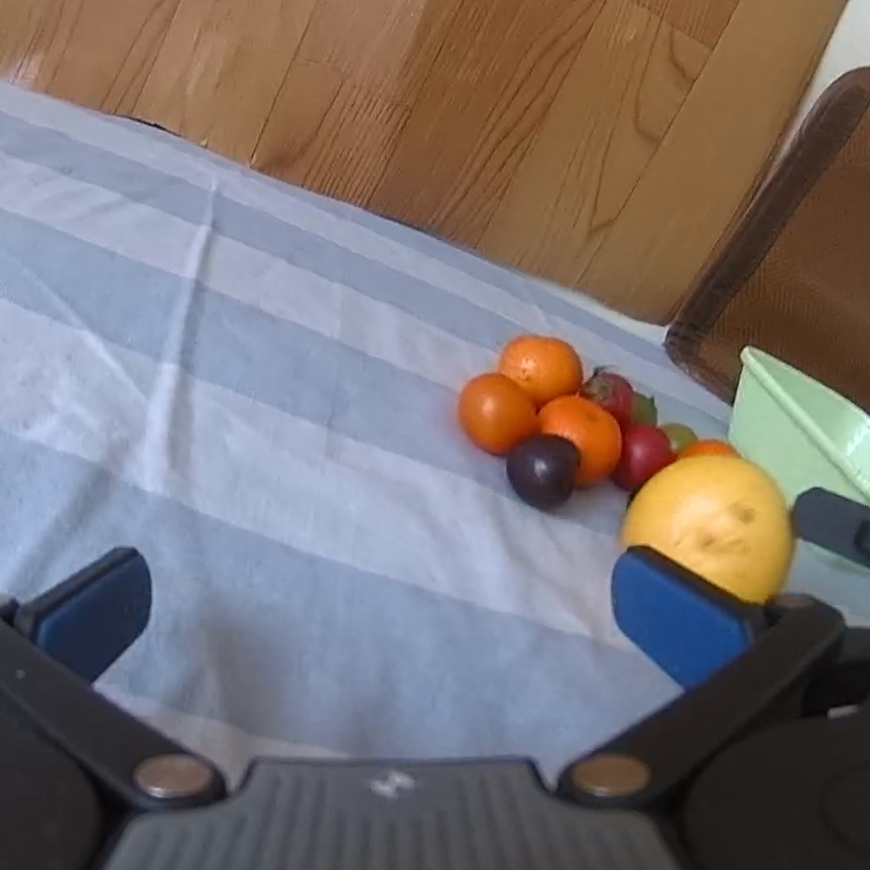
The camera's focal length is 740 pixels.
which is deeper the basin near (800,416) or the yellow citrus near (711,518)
the basin
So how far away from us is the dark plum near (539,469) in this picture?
264 millimetres
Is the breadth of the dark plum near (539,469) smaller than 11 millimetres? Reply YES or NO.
NO
